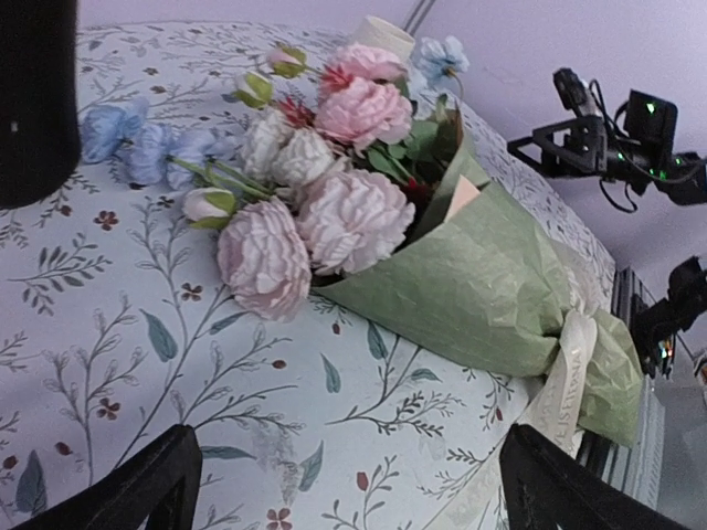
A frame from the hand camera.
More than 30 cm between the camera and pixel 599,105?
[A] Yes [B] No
A
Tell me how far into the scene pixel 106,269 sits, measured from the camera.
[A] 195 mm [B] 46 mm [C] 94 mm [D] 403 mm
A
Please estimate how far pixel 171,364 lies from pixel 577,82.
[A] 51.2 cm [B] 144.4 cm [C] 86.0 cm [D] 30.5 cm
A
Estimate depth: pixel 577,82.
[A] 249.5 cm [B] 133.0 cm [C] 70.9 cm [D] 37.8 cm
D
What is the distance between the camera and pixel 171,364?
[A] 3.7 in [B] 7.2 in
B
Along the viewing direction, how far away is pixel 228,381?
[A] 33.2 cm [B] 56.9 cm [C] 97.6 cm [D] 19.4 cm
D
